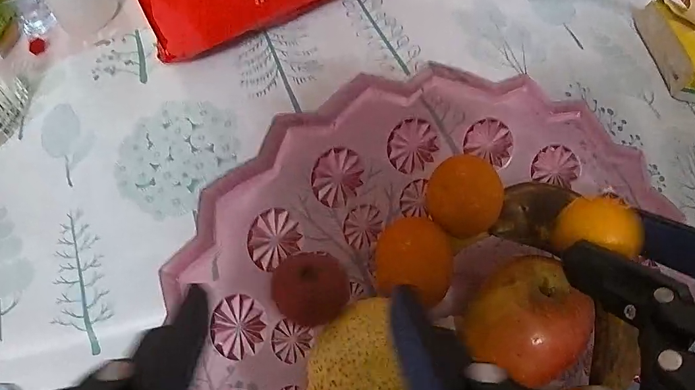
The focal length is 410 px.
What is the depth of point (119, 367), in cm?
7.7
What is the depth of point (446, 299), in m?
0.19
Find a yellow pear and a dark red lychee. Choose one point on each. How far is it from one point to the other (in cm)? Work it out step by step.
Yellow pear: at (354, 382), depth ~ 13.4 cm
Dark red lychee: at (310, 287), depth ~ 17.3 cm
Offset across the image ~ 3.1 cm
Depth offset = 17.3 - 13.4 = 3.9 cm
Total distance = sqrt(offset across the image**2 + depth offset**2) = sqrt(3.1**2 + 3.9**2) = 5.0 cm
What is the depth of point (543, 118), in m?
0.18
